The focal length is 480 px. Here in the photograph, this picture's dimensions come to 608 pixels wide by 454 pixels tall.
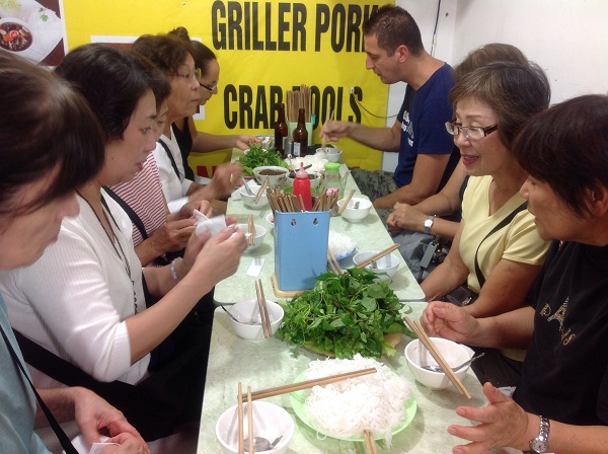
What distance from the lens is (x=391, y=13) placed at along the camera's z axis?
9.77ft

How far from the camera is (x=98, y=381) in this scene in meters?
1.21

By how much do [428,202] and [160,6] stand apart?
7.93 ft

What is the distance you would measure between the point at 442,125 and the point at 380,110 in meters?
1.20

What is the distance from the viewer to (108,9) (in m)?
3.47

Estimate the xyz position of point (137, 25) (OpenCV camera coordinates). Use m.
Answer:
(-1.22, -1.47, 3.53)

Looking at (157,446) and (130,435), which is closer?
(130,435)

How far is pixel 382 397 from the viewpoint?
1.01 meters

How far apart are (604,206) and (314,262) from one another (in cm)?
79

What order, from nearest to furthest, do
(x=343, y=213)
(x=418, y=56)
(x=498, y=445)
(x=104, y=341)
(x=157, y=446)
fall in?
1. (x=498, y=445)
2. (x=104, y=341)
3. (x=157, y=446)
4. (x=343, y=213)
5. (x=418, y=56)

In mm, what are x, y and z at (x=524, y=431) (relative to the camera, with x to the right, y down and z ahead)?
(451, 418, 991)

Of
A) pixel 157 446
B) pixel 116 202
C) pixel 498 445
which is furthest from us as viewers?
pixel 116 202

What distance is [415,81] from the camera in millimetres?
3000

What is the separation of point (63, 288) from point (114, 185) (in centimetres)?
67

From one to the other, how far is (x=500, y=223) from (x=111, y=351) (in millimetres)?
1262

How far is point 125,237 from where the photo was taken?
1535 millimetres

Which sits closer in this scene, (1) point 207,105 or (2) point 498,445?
(2) point 498,445

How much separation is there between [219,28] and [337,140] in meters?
1.20

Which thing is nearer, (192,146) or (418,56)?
(418,56)

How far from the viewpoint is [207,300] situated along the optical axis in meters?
2.12

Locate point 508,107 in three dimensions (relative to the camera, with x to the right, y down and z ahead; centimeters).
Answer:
(67, -39, 160)

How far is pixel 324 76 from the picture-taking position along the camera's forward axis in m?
3.75

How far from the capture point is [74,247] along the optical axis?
1130 millimetres
